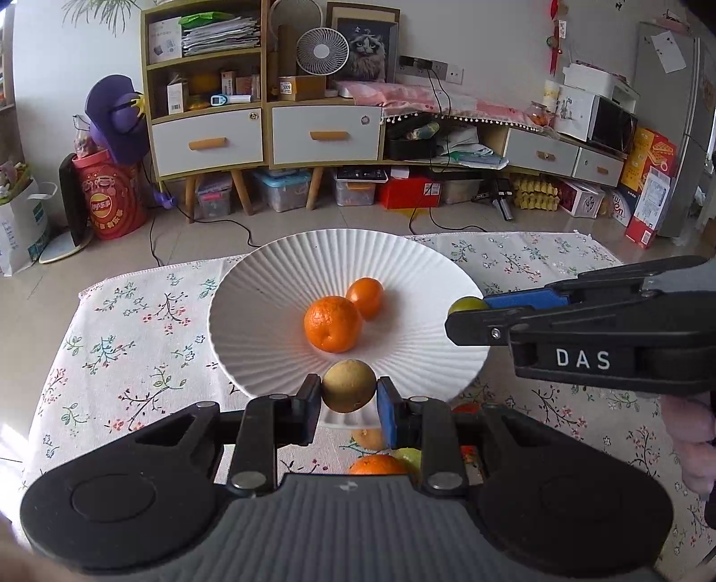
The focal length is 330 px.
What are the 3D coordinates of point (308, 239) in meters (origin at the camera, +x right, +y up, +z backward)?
(-0.038, 0.063, -0.308)

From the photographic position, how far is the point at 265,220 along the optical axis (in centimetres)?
110.0

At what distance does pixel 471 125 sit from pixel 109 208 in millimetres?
1384

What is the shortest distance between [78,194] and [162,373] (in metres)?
1.123

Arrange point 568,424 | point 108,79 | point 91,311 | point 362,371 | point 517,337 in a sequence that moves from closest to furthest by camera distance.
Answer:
1. point 517,337
2. point 362,371
3. point 568,424
4. point 91,311
5. point 108,79

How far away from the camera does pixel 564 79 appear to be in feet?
3.708

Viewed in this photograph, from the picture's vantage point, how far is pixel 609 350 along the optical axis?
0.237 feet

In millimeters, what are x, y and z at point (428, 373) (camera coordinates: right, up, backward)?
(52, -44, -210)

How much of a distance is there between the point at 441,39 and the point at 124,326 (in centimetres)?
147.8

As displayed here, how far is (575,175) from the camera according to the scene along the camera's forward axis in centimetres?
125.6

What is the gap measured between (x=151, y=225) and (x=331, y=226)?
668 millimetres

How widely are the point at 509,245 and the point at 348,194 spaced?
85.9 cm

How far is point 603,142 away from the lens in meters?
1.121

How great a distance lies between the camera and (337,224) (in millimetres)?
1095

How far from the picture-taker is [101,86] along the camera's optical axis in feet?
2.220

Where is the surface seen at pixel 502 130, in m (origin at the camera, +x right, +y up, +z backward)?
(0.607, 0.690, -1.078)

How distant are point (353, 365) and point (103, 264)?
43.86 inches

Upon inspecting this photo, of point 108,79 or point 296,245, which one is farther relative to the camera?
point 108,79

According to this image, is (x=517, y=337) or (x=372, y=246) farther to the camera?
(x=372, y=246)

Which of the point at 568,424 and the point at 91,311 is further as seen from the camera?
the point at 91,311

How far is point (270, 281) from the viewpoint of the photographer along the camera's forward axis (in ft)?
0.901

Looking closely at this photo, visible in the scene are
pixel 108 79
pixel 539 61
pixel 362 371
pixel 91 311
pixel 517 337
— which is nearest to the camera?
pixel 517 337

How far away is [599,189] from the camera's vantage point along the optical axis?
1332 millimetres
